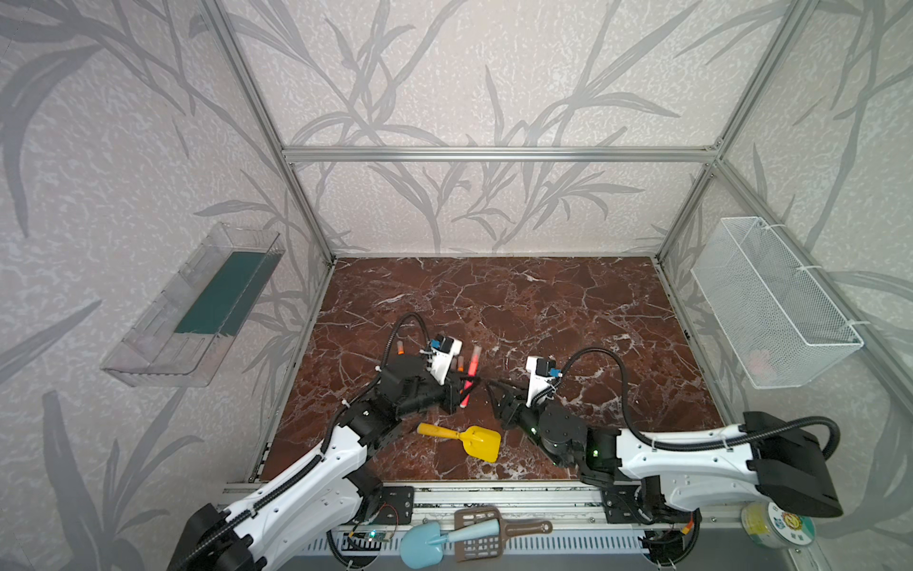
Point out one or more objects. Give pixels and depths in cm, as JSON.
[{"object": "yellow toy shovel", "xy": [480, 442], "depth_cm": 82.4}, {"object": "white wire mesh basket", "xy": [780, 319], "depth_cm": 64.6}, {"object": "brown toy sieve scoop", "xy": [492, 546], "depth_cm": 71.1}]
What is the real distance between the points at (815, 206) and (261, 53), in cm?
123.8
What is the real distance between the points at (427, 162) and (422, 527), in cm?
90.7
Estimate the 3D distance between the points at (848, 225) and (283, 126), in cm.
126.8
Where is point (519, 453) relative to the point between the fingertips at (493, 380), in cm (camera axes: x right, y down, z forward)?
6.4, 19.7, 9.6
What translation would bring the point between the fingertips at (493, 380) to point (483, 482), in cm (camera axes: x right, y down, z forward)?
-2.1, 24.6, 5.9
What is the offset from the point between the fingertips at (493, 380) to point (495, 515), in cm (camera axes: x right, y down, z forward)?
0.3, 27.8, -0.4
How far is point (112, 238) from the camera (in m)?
0.54
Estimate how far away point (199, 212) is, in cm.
71.0
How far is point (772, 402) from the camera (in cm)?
81.5
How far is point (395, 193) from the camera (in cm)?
108.8
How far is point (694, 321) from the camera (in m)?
1.11
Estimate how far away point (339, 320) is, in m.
1.07
